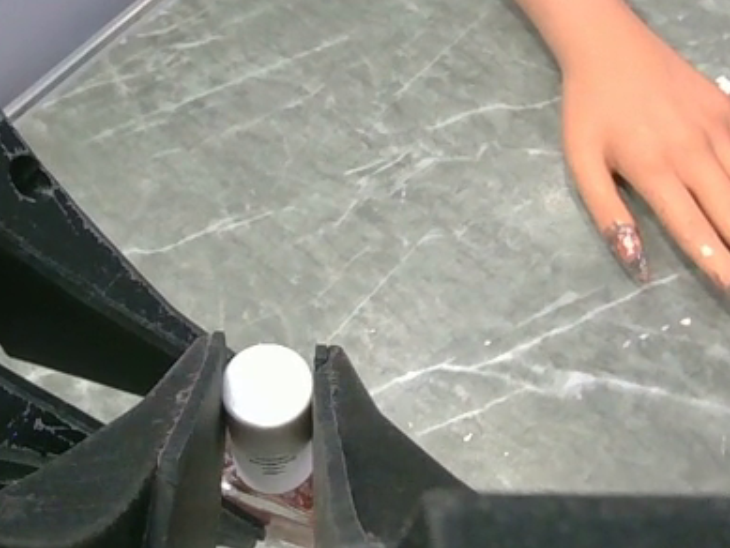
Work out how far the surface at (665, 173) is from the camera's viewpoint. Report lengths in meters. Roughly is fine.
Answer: 0.41m.
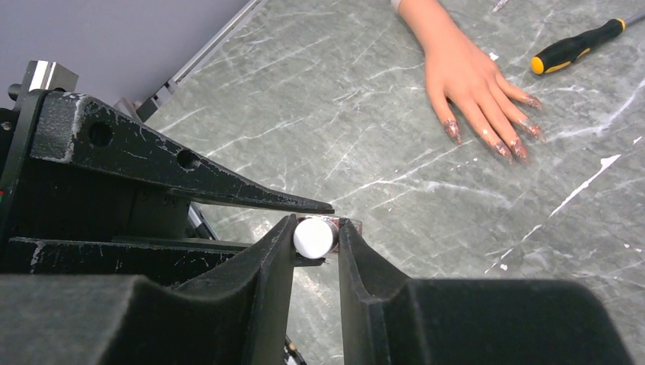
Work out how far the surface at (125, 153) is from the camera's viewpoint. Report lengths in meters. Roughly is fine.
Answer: 0.11m.
